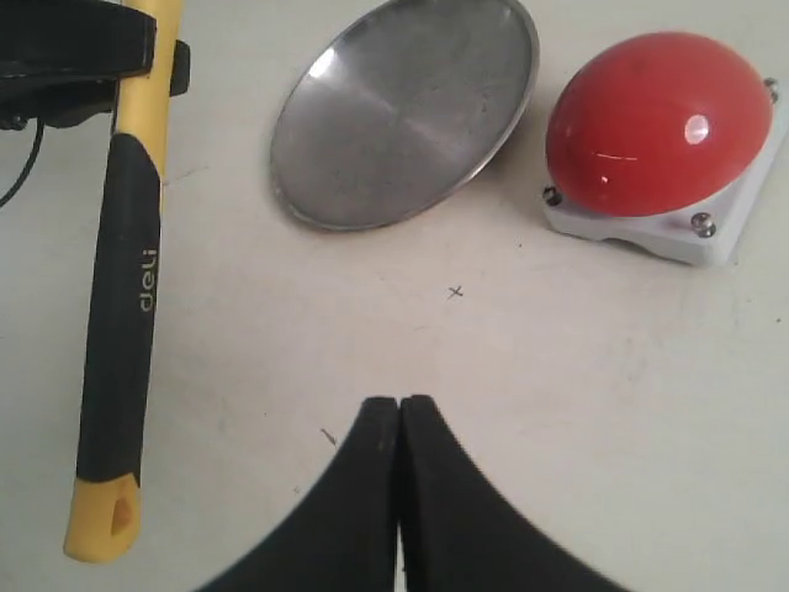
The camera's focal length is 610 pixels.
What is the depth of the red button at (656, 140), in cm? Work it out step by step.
Real size ≈ 9.7 cm
Opposite edges: (551, 114), (769, 168)
Size in the image = √((769 − 551)² + (168 − 114)²) = 225 px
Depth = focal length × real size / size in the image = 610 × 9.7 / 225 = 26.3 cm
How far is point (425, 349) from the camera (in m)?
0.33
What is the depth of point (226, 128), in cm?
53.7
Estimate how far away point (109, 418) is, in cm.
21.8
